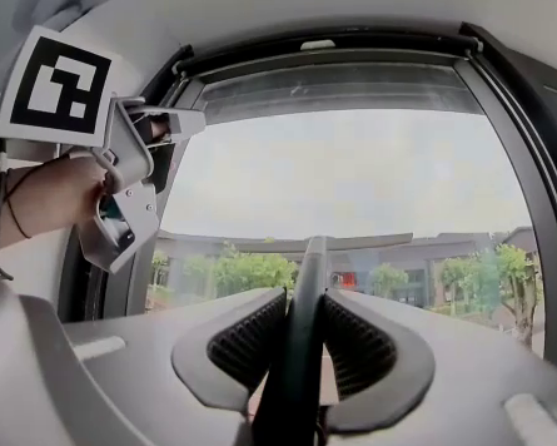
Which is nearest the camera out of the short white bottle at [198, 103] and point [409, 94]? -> short white bottle not found
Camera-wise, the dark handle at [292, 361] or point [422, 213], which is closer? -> the dark handle at [292, 361]
